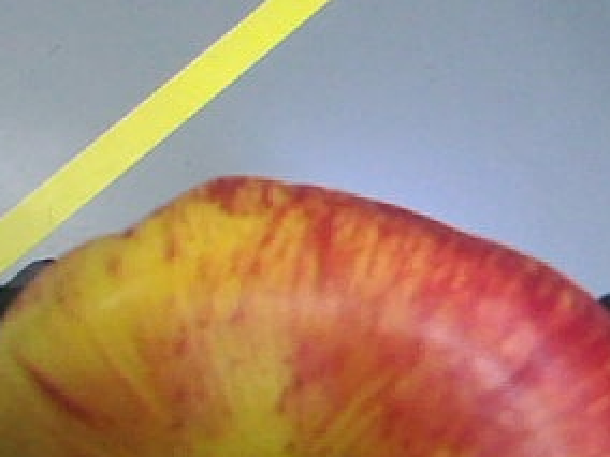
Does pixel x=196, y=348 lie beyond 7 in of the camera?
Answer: no
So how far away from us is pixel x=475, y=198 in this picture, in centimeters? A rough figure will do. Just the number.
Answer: 117
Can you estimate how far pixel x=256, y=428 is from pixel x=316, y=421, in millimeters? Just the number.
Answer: 5
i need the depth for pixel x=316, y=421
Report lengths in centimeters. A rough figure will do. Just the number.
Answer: 9
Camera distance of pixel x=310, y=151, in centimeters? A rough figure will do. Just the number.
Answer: 122
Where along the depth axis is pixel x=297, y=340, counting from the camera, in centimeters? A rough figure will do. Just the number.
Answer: 9
